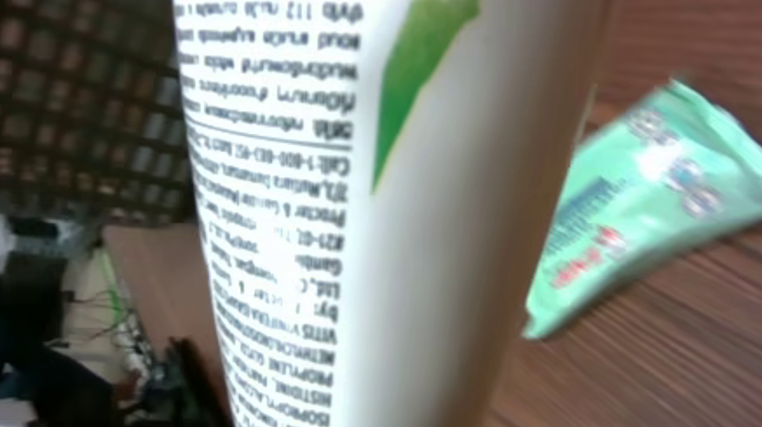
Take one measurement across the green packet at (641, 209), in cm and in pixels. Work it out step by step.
True size ≈ 6.7 cm
Edge pixels: (602, 130), (665, 258)
Apparent size = √((665 - 602)² + (258 - 130)²) = 143 px
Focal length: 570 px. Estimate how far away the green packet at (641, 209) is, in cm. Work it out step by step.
Depth = focal length · true size / apparent size = 570 · 6.7 / 143 = 26.7 cm
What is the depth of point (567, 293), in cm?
27.8
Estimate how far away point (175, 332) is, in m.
0.642
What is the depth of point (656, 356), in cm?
26.2
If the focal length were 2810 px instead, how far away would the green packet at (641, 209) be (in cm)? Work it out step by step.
Depth = focal length · true size / apparent size = 2810 · 6.7 / 143 = 131.7 cm
